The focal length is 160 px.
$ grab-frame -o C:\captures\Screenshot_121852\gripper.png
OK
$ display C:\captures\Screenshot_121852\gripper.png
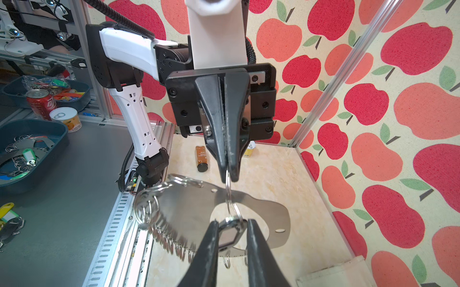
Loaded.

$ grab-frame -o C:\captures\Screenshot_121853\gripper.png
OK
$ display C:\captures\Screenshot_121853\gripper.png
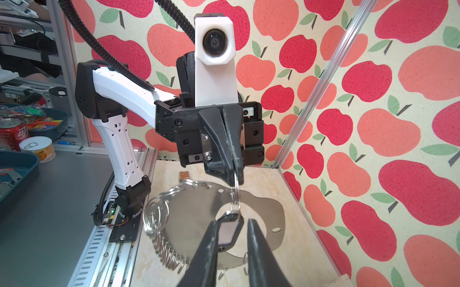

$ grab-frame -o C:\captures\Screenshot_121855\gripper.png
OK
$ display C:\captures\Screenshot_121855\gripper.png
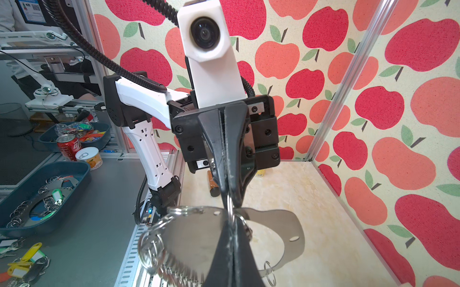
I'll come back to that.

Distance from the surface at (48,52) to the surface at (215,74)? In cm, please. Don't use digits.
Eighty-seven centimetres.
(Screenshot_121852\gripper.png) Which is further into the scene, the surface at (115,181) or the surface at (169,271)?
The surface at (115,181).
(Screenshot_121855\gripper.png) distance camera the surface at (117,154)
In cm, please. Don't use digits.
Seventy-eight centimetres.
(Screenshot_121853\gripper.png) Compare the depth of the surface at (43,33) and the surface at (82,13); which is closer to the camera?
The surface at (82,13).
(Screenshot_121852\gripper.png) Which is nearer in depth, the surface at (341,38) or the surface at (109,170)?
The surface at (109,170).
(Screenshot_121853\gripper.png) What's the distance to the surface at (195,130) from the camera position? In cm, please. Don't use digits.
Eighteen centimetres.
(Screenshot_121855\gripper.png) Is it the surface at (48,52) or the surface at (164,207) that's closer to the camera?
The surface at (164,207).
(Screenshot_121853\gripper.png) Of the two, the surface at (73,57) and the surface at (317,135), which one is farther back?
The surface at (317,135).
